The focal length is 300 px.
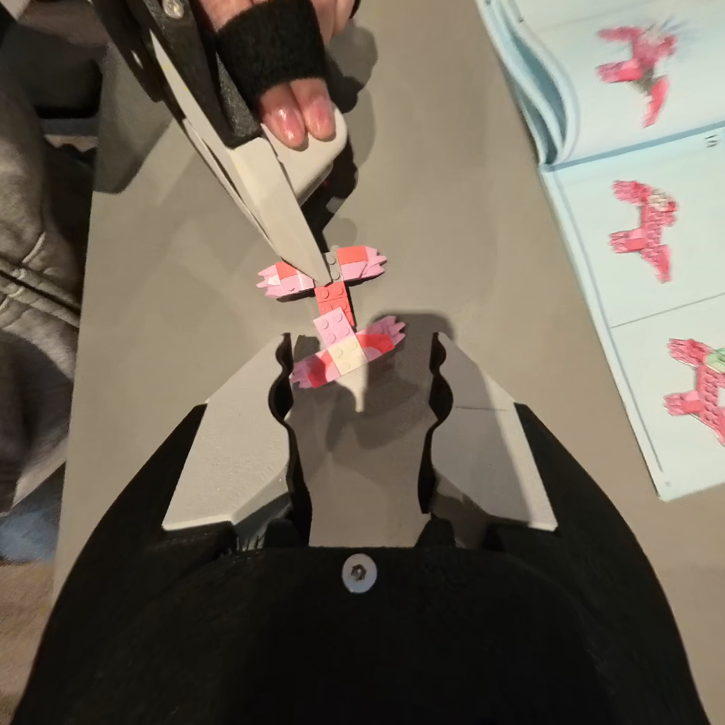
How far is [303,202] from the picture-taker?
0.547ft

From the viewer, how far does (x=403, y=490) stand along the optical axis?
0.553 feet

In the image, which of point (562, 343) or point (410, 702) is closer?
point (410, 702)

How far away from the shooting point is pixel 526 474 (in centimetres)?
7.1

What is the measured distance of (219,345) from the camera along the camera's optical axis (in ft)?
0.580

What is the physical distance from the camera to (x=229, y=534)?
0.062 metres

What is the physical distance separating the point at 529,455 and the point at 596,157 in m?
0.194

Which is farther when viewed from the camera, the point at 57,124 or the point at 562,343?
the point at 57,124

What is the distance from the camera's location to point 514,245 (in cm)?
17.5

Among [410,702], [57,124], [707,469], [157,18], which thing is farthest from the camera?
[57,124]

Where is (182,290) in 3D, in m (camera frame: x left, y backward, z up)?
(0.106, -0.179, 0.042)

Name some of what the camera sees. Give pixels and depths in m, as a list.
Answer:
- grey table [176, 274]: 0.180 m
- open light-blue instruction booklet [627, 274]: 0.170 m
- lego model [333, 302]: 0.161 m

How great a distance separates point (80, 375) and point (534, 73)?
310 millimetres

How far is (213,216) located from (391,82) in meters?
0.134

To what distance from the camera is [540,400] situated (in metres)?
0.169

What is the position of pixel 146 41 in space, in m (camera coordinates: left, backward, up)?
(0.080, -0.112, 0.118)

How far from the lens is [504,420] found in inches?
3.37

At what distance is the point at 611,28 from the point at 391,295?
0.179 meters
